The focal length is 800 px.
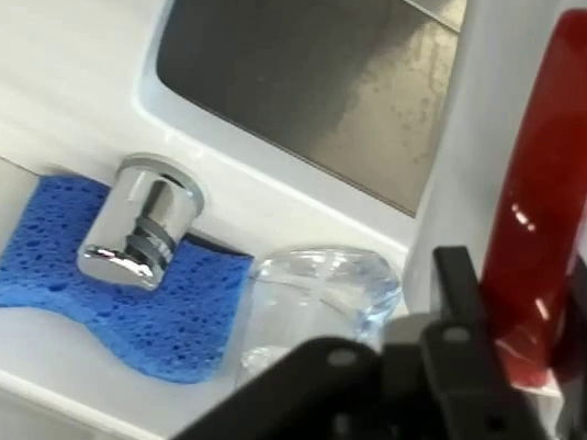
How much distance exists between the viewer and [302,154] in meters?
0.396

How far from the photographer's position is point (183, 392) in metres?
0.410

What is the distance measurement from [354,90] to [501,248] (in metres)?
0.293

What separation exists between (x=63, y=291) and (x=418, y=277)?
0.234 m

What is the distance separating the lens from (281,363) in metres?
0.120

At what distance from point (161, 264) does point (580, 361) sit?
0.257 meters

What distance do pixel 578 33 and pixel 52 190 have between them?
1.054 ft

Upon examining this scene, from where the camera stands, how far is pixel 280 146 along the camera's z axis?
39.4 cm

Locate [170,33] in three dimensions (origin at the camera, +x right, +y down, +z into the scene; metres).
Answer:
(-0.060, -0.092, 0.400)

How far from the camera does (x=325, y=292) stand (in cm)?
40.4

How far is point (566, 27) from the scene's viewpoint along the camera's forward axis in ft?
0.457

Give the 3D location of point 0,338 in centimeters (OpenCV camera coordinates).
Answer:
(-13.7, 5.6, 39.6)

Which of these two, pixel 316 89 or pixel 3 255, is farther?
pixel 316 89

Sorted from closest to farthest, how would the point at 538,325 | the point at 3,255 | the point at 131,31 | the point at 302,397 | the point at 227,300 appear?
the point at 302,397, the point at 538,325, the point at 131,31, the point at 3,255, the point at 227,300

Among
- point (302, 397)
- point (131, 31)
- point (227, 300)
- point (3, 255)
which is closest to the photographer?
point (302, 397)

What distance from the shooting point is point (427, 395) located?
0.380 feet

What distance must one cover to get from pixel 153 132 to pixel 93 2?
7.1 cm

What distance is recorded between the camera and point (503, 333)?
14.9 cm

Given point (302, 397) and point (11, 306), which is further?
point (11, 306)

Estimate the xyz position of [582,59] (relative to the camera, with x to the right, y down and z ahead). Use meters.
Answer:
(0.051, -0.028, 0.138)

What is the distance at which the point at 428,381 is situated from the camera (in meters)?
0.114

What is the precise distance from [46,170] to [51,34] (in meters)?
0.103

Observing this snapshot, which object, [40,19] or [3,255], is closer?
[40,19]
